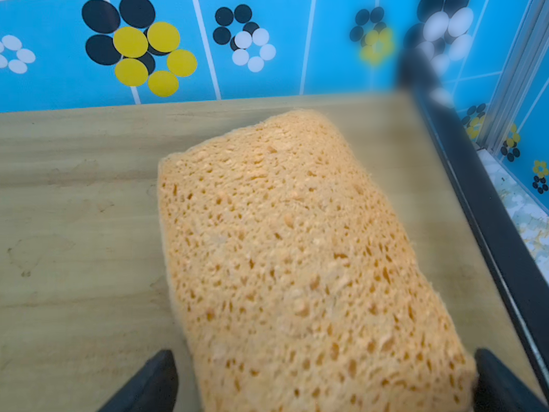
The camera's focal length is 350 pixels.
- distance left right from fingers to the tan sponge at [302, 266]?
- left by 0.005 m
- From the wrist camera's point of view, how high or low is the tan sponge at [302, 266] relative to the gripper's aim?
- up by 0.018 m
